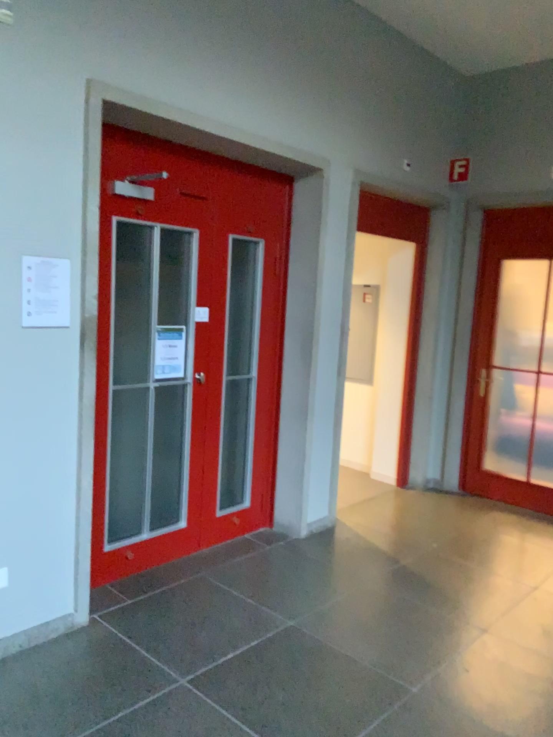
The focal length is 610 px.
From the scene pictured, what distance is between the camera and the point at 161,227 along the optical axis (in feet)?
10.7

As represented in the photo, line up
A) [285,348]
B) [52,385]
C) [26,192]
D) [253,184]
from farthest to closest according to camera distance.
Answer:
[285,348] > [253,184] > [52,385] > [26,192]

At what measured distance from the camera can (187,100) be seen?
9.80ft

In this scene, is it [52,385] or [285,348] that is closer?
[52,385]

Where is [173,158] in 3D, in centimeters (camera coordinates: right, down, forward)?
(-55, -108, 327)

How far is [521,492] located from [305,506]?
6.09ft

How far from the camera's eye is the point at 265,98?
3389mm

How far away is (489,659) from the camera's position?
282cm

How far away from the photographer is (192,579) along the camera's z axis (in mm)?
3441

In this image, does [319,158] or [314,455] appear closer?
[319,158]

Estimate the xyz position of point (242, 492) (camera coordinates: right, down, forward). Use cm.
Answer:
(-22, 87, 402)

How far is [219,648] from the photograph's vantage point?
9.12ft

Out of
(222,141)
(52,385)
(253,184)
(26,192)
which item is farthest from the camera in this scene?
(253,184)

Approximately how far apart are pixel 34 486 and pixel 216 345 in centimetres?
136

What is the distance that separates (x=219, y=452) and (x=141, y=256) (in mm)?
1336

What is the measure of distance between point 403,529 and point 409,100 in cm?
310

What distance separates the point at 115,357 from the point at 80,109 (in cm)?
119

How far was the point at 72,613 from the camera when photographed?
111 inches

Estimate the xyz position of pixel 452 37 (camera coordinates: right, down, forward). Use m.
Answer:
(1.21, -2.20, 4.16)

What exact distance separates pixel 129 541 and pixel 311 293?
6.18 ft

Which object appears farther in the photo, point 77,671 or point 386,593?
point 386,593

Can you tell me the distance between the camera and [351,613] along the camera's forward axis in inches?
124

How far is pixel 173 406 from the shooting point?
346 centimetres
